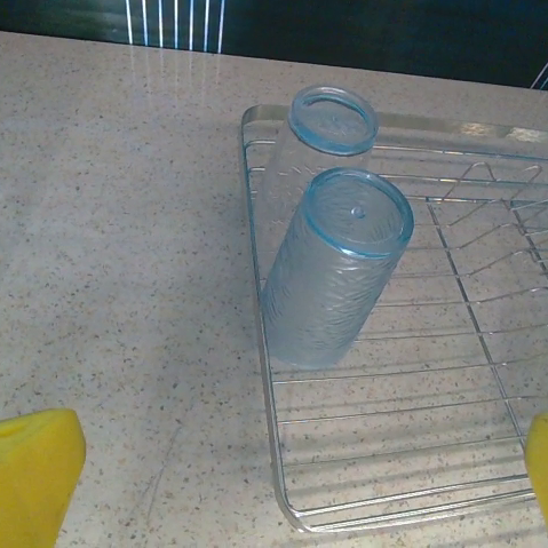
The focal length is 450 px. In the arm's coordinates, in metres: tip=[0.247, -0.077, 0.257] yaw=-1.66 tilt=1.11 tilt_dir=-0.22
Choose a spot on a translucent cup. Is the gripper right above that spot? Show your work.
Translucent cup: at (350, 228)
Spot straight below the gripper: (212, 536)
Offset right in the picture ≈ 0.047 m
Offset up in the picture ≈ 0.135 m
Picture right, in the arm's axes = (cos(yaw), sin(yaw)) = (cos(-1.66), sin(-1.66)) = (-0.089, -0.996)
Picture up, in the arm's axes = (-sin(yaw), cos(yaw)) = (0.996, -0.089)
Move = offset right × picture right + offset up × picture up = 0.047 × (-0.089, -0.996) + 0.135 × (0.996, -0.089) = (0.130, -0.059) m
New position = tip + move = (0.247, -0.077) + (0.130, -0.059) = (0.377, -0.136) m
Length of the move = √(0.130² + (-0.059)²) = 0.143 m
Lined up (within 0.02 m)? 0.143 ≥ 0.02, so no
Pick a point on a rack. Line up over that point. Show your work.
Rack: at (516, 312)
Spot straight below the gripper: (212, 536)
Offset right in the picture ≈ 0.281 m
Offset up in the picture ≈ 0.203 m
Picture right, in the arm's axes = (cos(yaw), sin(yaw)) = (cos(-1.66), sin(-1.66)) = (-0.089, -0.996)
Picture up, in the arm's axes = (-sin(yaw), cos(yaw)) = (0.996, -0.089)
Move = offset right × picture right + offset up × picture up = 0.281 × (-0.089, -0.996) + 0.203 × (0.996, -0.089) = (0.177, -0.298) m
New position = tip + move = (0.247, -0.077) + (0.177, -0.298) = (0.424, -0.375) m
Length of the move = √(0.177² + (-0.298)²) = 0.347 m
Lined up to begin with (within 0.02 m)? 0.347 ≥ 0.02, so no
